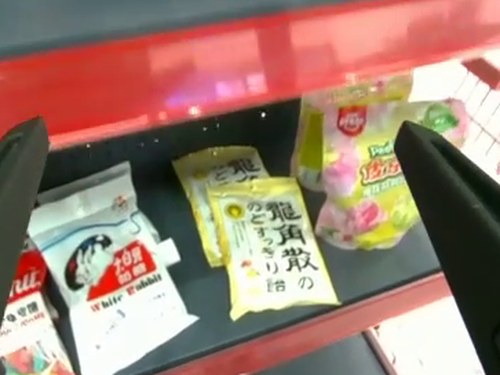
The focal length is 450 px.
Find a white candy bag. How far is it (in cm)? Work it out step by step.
Pixel: (91, 232)
Edge pixels: (61, 292), (158, 250)
Size in pixels = √((158 - 61)² + (292 - 250)²) = 106 px
Actual size ≈ 12.3 cm
Depth = focal length × actual size / size in pixels = 450 × 12.3 / 106 = 52.2 cm
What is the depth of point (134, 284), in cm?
52.9
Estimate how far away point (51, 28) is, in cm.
19.7
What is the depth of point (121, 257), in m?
0.543
